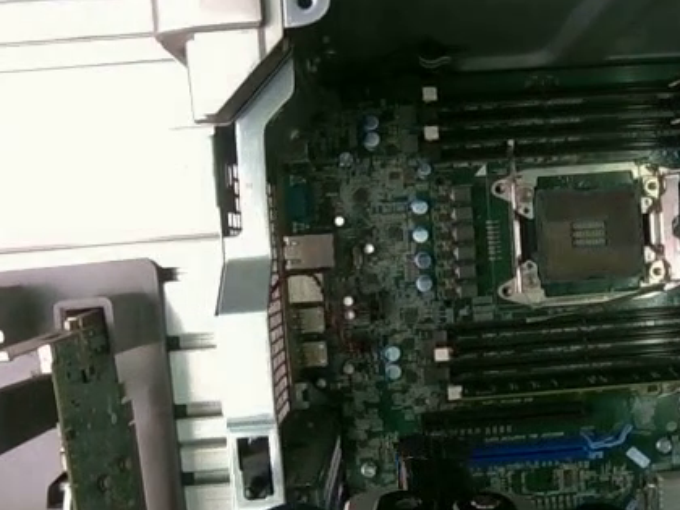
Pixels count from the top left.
Prompt: Quick one: depth of the spot at [110, 12], in centimeters?
Response: 37.7 centimetres

Prompt: Quick one: depth of the spot at [614, 423], in centimeters?
Response: 33.7 centimetres

Prompt: Quick one: depth of the spot at [154, 187], in centimeters?
Response: 37.7 centimetres

Prompt: Quick one: depth of the spot at [449, 177], in centimeters?
Response: 34.4 centimetres

Prompt: Quick one: depth of the spot at [444, 376], in centimeters?
Response: 32.9 centimetres

Prompt: Quick one: depth of the spot at [26, 279], in centimeters?
Response: 38.1 centimetres

Prompt: Guess how far the spot at [72, 470] is from the lens. Give it in centimeters.
Response: 29.6 centimetres

